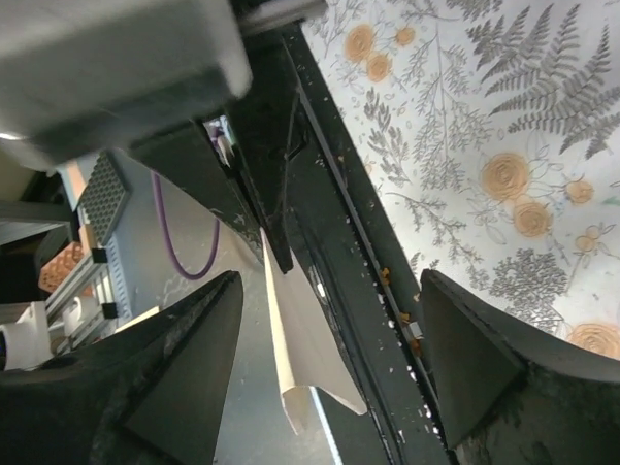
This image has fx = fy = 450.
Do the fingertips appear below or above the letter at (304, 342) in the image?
above
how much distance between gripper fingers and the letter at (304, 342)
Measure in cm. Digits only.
4.2
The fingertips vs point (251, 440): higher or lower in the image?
higher
